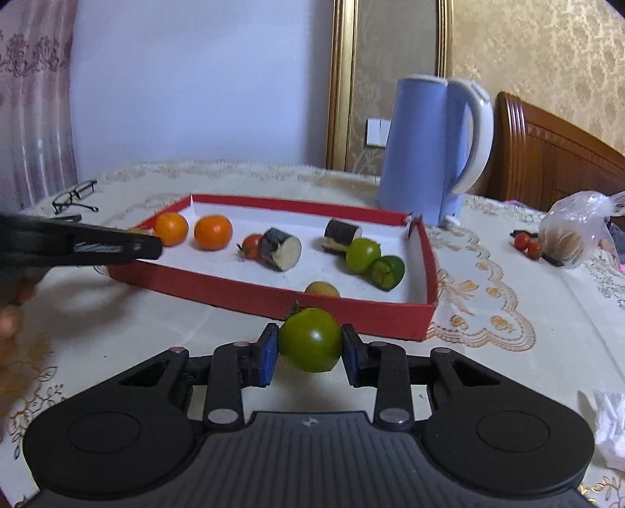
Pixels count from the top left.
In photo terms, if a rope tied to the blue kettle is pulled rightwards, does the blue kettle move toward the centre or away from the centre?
away from the centre
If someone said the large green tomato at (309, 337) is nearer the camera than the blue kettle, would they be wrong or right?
right
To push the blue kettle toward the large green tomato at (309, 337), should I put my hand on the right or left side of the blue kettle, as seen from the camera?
right
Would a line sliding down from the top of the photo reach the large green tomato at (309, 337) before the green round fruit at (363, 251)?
no
